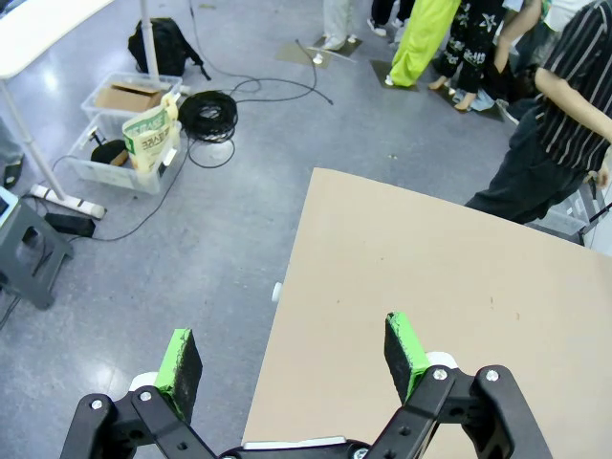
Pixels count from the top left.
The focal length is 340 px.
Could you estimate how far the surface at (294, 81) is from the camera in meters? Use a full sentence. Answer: Looking through the camera, the surface at (294, 81) is about 2.17 m away.
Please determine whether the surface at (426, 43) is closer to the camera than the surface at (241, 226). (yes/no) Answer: no
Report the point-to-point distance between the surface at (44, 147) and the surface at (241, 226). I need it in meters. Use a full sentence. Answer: The Euclidean distance from the surface at (44, 147) to the surface at (241, 226) measures 1.56 m.
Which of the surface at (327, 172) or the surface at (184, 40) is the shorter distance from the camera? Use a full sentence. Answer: Of the two, the surface at (327, 172) and the surface at (184, 40), the one nearest the camera is the surface at (327, 172).
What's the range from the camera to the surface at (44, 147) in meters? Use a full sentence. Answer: The surface at (44, 147) is at a depth of 1.75 m.
